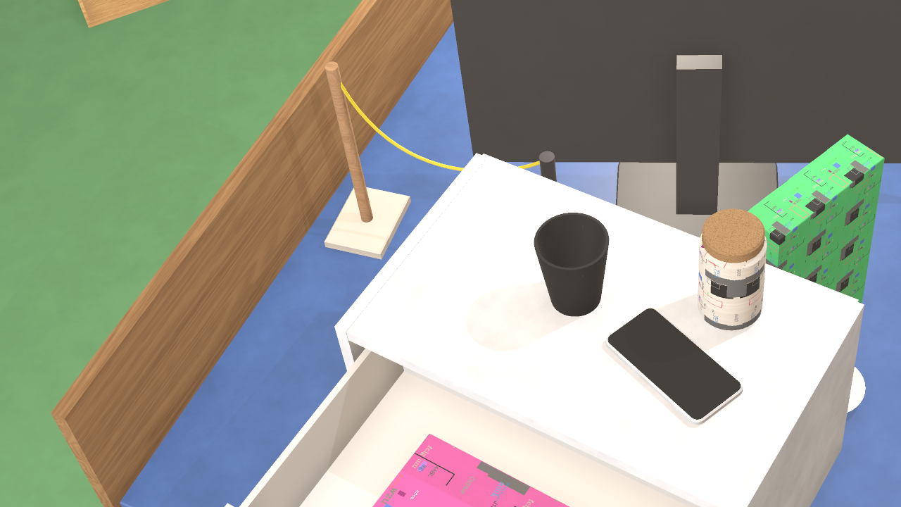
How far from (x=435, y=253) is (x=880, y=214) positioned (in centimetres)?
68.1

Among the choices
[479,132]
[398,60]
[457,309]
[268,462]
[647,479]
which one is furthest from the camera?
[398,60]

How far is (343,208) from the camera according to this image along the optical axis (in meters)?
2.12

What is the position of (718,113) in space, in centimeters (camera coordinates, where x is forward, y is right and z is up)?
(189.2, 33.7, 17.6)

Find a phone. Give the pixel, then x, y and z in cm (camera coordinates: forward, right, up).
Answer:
[674, 365], at (154.9, 23.1, -11.6)

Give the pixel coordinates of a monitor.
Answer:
[681,91]

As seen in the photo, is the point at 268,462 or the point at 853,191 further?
the point at 268,462

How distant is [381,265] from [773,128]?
0.56m

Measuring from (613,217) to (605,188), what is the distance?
413mm

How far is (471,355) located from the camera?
1.60 m

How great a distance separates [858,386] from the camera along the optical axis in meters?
1.83

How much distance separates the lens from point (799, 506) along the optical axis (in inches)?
66.59

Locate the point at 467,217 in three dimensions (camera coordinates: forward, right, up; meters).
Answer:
(1.721, 0.020, 0.041)

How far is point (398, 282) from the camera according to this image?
167.2 cm

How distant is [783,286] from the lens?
1.61m

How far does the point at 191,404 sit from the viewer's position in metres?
1.95

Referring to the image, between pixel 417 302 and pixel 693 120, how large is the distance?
483 mm

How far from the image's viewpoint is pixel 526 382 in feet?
5.14

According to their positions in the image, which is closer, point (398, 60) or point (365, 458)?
point (365, 458)
